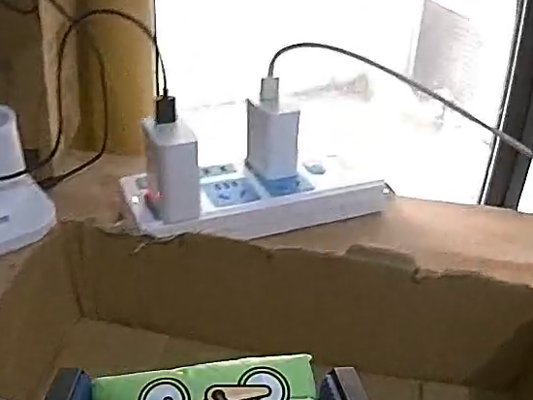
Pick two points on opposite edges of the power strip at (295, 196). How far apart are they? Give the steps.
Physical size ~ 19.6 cm
Opposite edges: (123, 208), (389, 190)
Apparent size = sqrt((389 - 123)**2 + (208 - 190)**2) = 267 px
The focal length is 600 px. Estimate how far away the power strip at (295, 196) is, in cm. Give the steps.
Depth = focal length * physical size / apparent size = 600 * 19.6 / 267 = 44.0 cm
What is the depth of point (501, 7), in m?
1.496
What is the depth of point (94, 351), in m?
0.316
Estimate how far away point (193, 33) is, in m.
2.034
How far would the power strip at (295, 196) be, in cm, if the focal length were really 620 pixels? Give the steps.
Depth = focal length * physical size / apparent size = 620 * 19.6 / 267 = 45.5 cm
